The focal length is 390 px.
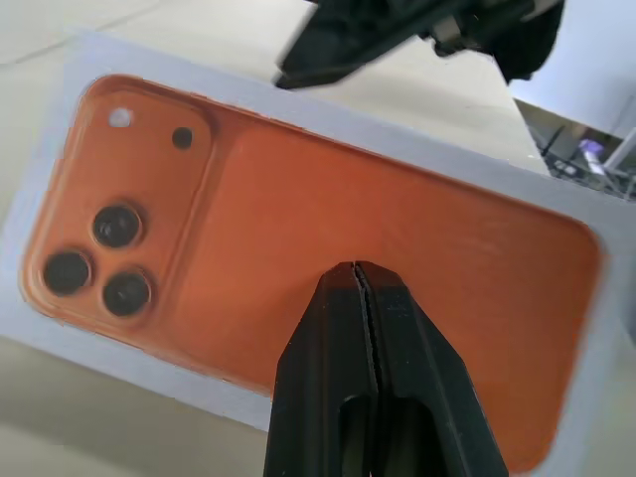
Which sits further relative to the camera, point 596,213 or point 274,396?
point 596,213

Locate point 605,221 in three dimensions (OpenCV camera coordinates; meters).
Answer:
(0.077, -0.005, 0.103)

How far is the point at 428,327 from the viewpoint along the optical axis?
0.226 feet

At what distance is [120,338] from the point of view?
104mm

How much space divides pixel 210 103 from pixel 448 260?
3.07 inches

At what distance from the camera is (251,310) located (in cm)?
10.3

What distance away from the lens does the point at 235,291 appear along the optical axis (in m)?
0.104

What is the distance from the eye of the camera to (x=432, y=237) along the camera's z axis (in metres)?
0.102

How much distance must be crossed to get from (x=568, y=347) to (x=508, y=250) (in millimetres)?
29

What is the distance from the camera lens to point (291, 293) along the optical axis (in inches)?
4.05

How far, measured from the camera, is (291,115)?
11.0cm

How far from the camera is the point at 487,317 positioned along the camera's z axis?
0.325 feet

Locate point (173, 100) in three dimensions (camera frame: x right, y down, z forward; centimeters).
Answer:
(-4.1, -3.9, 11.0)

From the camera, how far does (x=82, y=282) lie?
4.22 inches

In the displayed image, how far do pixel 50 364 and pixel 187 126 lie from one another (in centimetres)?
7.5

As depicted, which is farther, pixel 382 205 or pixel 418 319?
pixel 382 205

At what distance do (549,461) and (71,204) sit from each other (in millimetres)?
143

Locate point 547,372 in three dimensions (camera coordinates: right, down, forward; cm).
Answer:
(5.8, 3.3, 9.7)

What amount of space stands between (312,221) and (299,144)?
2.2 centimetres

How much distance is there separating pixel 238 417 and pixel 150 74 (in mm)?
98

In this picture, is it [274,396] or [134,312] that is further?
[134,312]
